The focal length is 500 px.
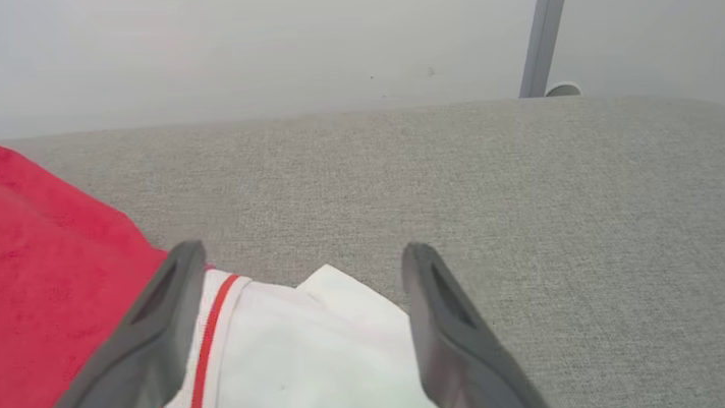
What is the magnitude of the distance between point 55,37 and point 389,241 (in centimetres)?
43.1

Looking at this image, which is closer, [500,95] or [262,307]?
[262,307]

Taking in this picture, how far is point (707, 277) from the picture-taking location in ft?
0.838

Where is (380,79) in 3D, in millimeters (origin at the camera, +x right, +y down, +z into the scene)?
(20, -135, 547)

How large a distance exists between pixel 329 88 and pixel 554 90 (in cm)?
29.8

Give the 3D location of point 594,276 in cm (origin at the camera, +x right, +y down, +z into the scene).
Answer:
(10.7, 3.3, 25.3)

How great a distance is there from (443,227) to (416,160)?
67mm

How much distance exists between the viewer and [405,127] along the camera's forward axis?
37.0 centimetres

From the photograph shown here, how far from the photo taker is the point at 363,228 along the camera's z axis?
0.275 metres

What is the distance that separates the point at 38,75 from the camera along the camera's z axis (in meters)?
0.496

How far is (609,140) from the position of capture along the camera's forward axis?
0.351 metres

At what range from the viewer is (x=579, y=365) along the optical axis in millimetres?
217

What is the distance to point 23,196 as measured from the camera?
229 mm

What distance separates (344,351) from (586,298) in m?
0.122

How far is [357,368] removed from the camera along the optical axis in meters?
0.180

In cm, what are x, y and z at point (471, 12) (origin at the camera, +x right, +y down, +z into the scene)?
(11.0, -19.3, 51.2)

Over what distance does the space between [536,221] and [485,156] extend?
0.066 metres

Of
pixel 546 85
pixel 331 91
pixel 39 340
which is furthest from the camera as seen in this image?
pixel 546 85

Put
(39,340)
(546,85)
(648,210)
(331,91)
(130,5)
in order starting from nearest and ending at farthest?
(39,340) < (648,210) < (130,5) < (331,91) < (546,85)

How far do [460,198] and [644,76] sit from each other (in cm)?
49.8

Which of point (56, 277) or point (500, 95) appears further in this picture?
point (500, 95)

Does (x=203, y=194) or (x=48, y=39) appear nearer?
(x=203, y=194)

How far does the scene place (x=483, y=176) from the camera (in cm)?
31.2
